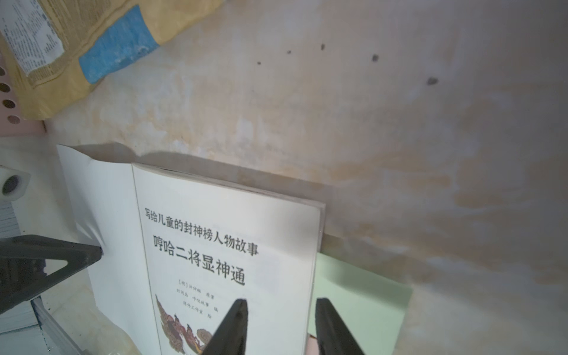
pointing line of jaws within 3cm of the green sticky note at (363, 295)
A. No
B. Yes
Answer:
A.
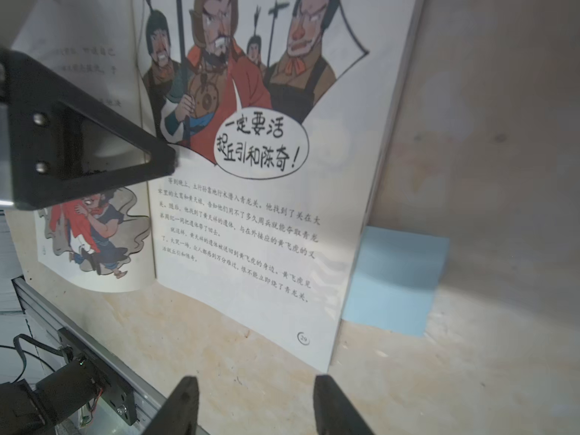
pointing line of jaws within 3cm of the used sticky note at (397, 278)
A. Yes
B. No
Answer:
B.
